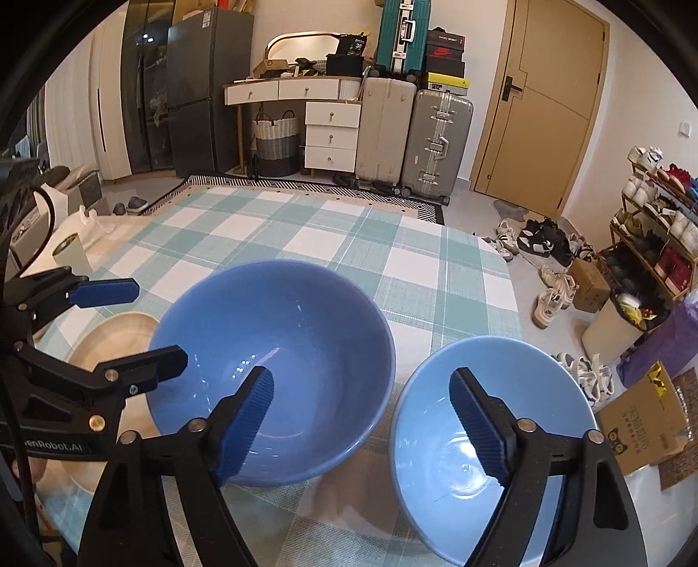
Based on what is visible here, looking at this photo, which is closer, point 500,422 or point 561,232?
point 500,422

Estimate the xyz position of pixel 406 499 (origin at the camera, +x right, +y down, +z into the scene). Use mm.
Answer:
(25, 110, 119)

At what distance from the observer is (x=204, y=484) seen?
1.79 inches

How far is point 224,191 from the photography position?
0.58 meters

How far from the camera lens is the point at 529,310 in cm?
117.2

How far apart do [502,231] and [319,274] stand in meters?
1.77

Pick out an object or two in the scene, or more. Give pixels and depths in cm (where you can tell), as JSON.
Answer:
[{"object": "beige wooden bowl", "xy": [117, 335]}, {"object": "dresser", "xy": [332, 135], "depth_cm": 168.4}, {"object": "large blue bowl", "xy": [279, 367], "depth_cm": 24.8}, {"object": "smaller light blue bowl", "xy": [445, 462], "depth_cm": 21.4}]

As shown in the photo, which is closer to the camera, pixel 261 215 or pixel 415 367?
pixel 415 367

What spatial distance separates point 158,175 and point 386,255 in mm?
2979

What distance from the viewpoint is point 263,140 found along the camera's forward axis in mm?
1737

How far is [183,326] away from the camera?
19.0 cm

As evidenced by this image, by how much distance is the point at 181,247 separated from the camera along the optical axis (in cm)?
40.6

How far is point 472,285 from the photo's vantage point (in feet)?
1.37

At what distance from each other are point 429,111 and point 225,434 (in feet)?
6.41

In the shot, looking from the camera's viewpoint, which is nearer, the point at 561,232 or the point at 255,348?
the point at 255,348

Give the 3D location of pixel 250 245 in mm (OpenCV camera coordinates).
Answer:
(-191, -97, 425)

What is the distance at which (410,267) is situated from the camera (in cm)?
42.8

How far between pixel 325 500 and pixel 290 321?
6.82 inches
